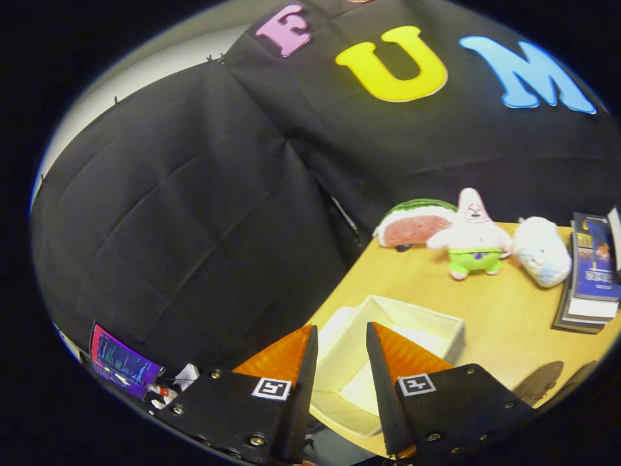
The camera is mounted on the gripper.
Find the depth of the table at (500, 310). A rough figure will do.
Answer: about 29 centimetres
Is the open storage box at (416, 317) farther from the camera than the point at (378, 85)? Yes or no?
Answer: no
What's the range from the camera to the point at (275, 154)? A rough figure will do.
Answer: about 98 centimetres
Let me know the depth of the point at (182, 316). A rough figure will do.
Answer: about 71 centimetres
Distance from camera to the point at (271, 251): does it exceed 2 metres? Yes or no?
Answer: no
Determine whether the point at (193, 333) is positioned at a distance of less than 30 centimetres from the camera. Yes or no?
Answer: no
